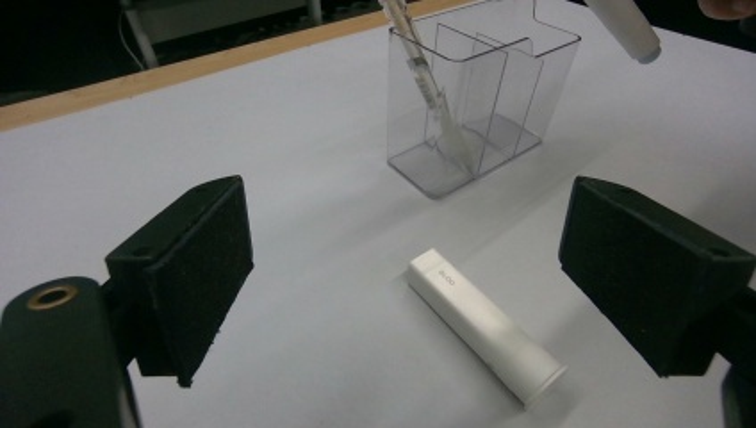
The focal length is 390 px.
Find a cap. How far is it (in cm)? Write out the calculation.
Location: (485, 325)
Endpoints: (410, 261), (546, 387)
Span in pixels = sqrt((546 - 410)^2 + (387 - 261)^2) = 185 px
True span: about 8.7 cm
Depth = focal length * true span / span in pixels = 390 * 8.7 / 185 = 18.3 cm
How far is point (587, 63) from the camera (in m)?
0.436
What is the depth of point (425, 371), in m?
0.191
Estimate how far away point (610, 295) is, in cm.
8.1
